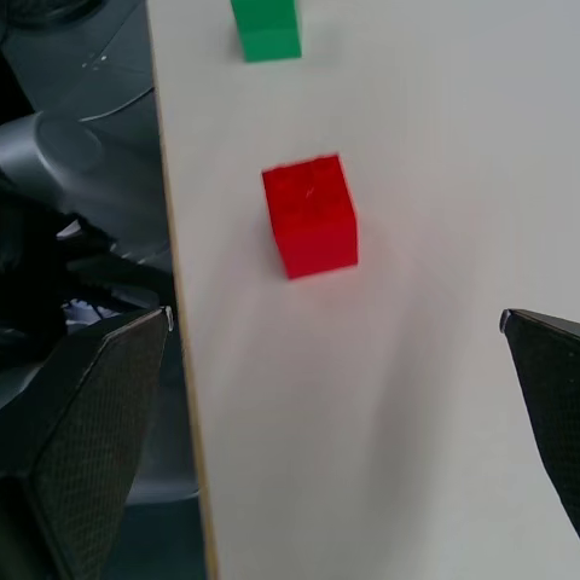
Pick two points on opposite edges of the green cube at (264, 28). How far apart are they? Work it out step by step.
Real span ≈ 3.1 cm
Edges: (239, 32), (297, 25)
Apparent span = √((297 - 239)² + (32 - 25)²) = 58 px
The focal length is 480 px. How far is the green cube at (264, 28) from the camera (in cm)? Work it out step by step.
Depth = focal length · real span / apparent span = 480 · 3.1 / 58 = 25.7 cm
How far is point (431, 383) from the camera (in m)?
0.176
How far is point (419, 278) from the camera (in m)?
0.196
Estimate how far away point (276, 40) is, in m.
0.248
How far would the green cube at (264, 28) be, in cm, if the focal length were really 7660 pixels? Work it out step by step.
Depth = focal length · real span / apparent span = 7660 · 3.1 / 58 = 409.4 cm
